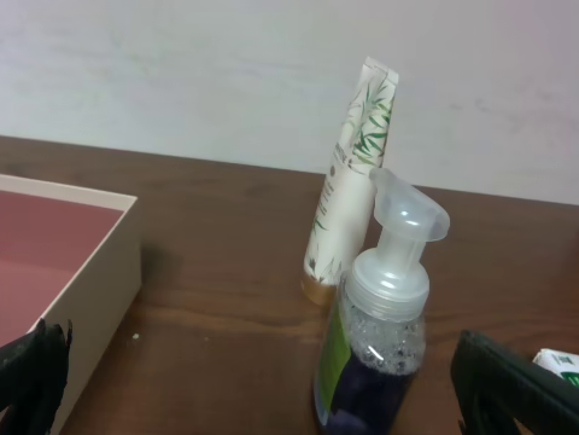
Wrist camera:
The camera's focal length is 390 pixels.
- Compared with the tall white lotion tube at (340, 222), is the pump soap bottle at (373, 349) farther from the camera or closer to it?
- Closer
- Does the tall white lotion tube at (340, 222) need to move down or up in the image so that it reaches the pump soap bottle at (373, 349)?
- Down
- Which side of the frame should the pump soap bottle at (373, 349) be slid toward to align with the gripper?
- Left
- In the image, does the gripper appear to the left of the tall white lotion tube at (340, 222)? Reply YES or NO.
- YES
